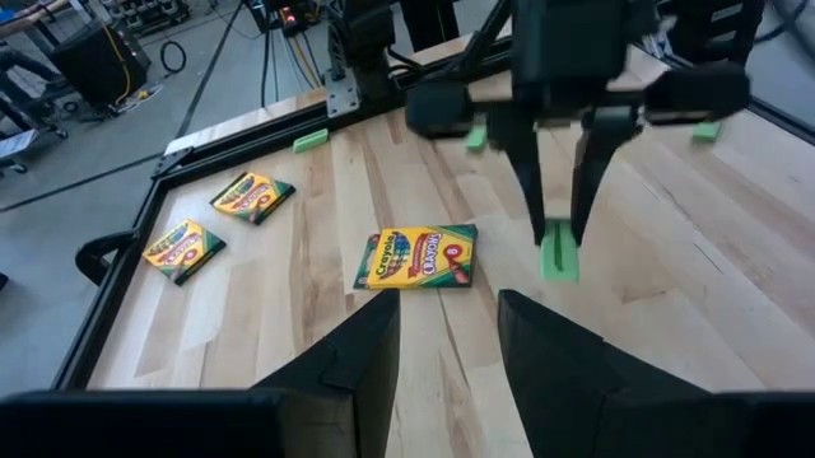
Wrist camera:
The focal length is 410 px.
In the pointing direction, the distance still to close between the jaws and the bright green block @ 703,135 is 318 mm.
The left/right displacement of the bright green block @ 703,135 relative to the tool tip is 279 mm right.
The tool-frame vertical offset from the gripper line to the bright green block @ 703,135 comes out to 8 mm up.
